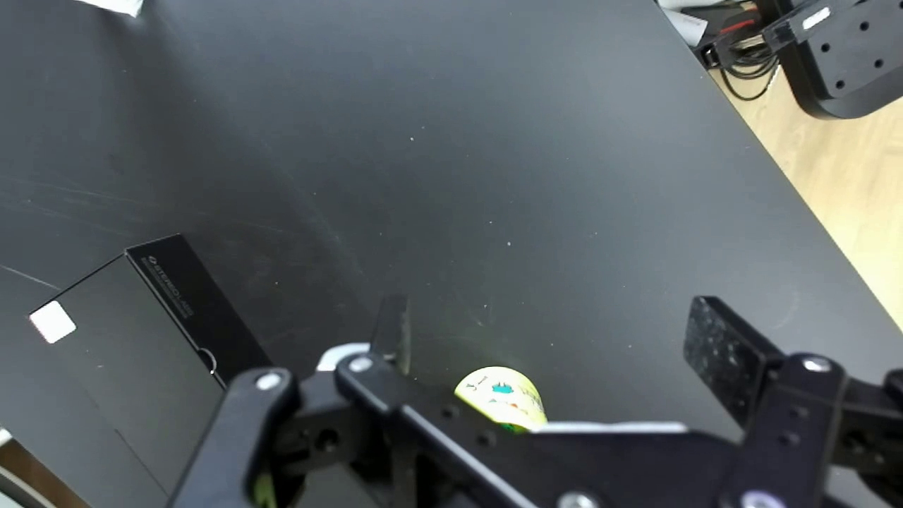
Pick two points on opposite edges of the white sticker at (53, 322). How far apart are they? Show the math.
Actual size ~ 2.8 cm
Edge pixels: (42, 306), (63, 337)
Size in pixels = sqrt((63 - 42)**2 + (337 - 306)**2) = 37 px
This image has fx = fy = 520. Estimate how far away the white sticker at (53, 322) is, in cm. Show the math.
Depth = focal length * actual size / size in pixels = 520 * 2.8 / 37 = 39.4 cm
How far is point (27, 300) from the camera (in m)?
0.472
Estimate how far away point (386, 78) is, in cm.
42.7
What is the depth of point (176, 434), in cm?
41.0
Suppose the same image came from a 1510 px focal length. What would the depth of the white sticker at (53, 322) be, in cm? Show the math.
Depth = focal length * actual size / size in pixels = 1510 * 2.8 / 37 = 114.3 cm
